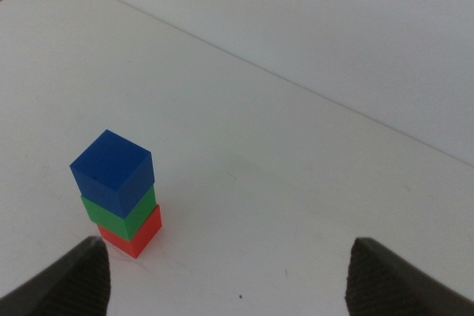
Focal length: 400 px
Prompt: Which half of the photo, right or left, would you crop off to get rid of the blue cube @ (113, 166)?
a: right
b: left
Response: b

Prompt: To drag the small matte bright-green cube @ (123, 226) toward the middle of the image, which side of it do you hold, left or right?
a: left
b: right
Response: b

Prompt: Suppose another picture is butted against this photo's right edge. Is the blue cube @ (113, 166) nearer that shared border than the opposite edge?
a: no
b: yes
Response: a

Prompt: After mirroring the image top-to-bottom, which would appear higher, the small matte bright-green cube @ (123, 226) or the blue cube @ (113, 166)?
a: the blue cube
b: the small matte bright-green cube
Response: b

